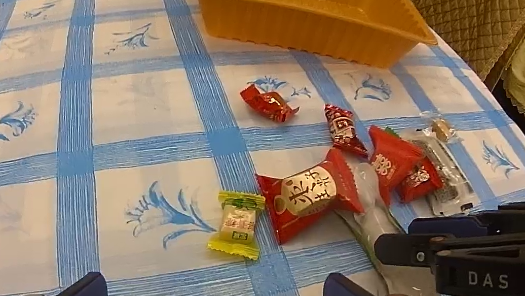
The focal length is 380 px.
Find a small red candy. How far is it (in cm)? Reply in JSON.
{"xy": [271, 105], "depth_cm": 30.6}
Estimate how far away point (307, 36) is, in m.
0.371
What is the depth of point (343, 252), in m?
0.249
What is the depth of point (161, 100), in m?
0.322
